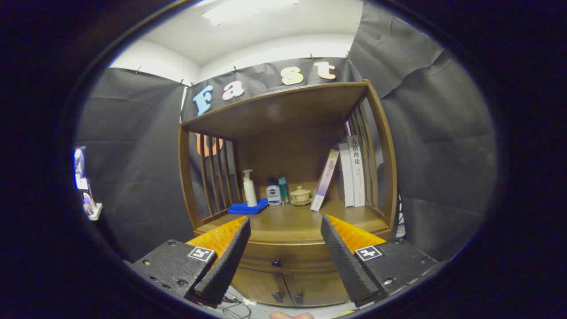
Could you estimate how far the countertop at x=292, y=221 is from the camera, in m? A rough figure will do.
0.41 metres
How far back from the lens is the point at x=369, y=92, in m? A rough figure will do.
0.27 metres
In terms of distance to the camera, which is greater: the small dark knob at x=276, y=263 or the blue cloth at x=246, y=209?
The blue cloth
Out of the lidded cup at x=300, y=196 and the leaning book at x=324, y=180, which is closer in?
The leaning book
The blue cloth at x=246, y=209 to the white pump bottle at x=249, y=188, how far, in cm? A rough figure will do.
12 centimetres
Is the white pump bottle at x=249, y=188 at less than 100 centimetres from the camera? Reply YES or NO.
YES
